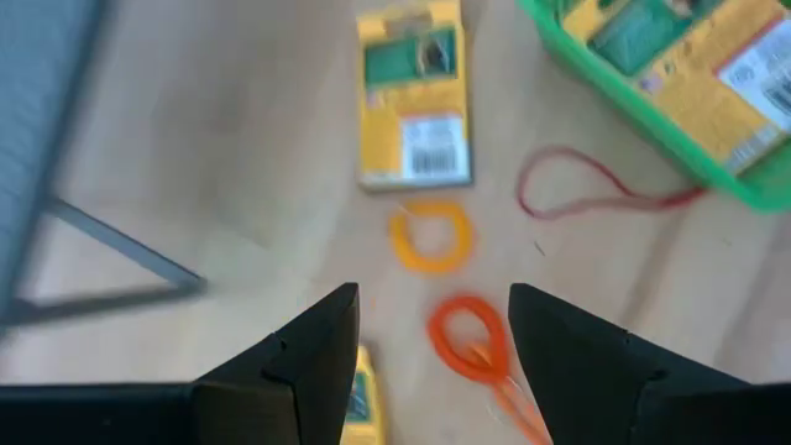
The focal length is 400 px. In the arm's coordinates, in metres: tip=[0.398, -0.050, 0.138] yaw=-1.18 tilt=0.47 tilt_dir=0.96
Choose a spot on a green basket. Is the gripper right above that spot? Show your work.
Green basket: at (759, 186)
Going straight down, the gripper lands at: (478, 266)
Error right in the picture ≈ 0.124 m
Error up in the picture ≈ 0.038 m
Picture right, in the arm's axes = (cos(yaw), sin(yaw)) = (cos(-1.18), sin(-1.18)) = (0.381, -0.925)
Picture up, in the arm's axes = (-sin(yaw), cos(yaw)) = (0.925, 0.381)
Move = error right × picture right + error up × picture up = 0.124 × (0.381, -0.925) + 0.038 × (0.925, 0.381) = (0.082, -0.100) m
Target = tip + move = (0.398, -0.050) + (0.082, -0.100) = (0.480, -0.150) m
Distance to move = √(0.082² + (-0.100)²) = 0.129 m
Lined up (within 0.02 m)? 0.129 ≥ 0.02, so no
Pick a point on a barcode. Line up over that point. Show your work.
Barcode: at (433, 161)
Going straight down, the gripper lands at: (478, 266)
Error right in the picture ≈ -0.025 m
Error up in the picture ≈ 0.065 m
Picture right, in the arm's axes = (cos(yaw), sin(yaw)) = (cos(-1.18), sin(-1.18)) = (0.381, -0.925)
Picture up, in the arm's axes = (-sin(yaw), cos(yaw)) = (0.925, 0.381)
Move = error right × picture right + error up × picture up = -0.025 × (0.381, -0.925) + 0.065 × (0.925, 0.381) = (0.051, 0.048) m
Target = tip + move = (0.398, -0.050) + (0.051, 0.048) = (0.449, -0.002) m
Distance to move = √(0.051² + 0.048²) = 0.070 m
Lined up already (within 0.02 m)? 0.070 ≥ 0.02, so no
